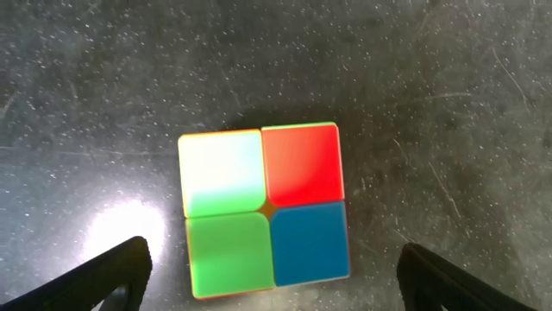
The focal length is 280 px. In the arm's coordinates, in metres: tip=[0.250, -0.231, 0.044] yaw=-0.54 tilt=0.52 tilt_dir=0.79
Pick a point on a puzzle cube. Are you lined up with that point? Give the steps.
Puzzle cube: pixel (263, 210)
Where the gripper would land: (275, 245)
Gap right in the picture ~ -0.005 m
Gap up in the picture ~ 0.014 m
Picture right, in the arm's axes = (cos(yaw), sin(yaw)) = (cos(-0.54), sin(-0.54)) = (0.858, -0.514)
Picture up, in the arm's axes = (-sin(yaw), cos(yaw)) = (0.514, 0.858)
Move = gap right * picture right + gap up * picture up = -0.005 * (0.858, -0.514) + 0.014 * (0.514, 0.858) = (0.003, 0.015) m
Target = tip + move = (0.250, -0.231) + (0.003, 0.015) = (0.253, -0.216) m
Length of the move = sqrt(0.003**2 + 0.015**2) = 0.015 m
Lined up (within 0.02 m)? 0.015 < 0.02, so yes
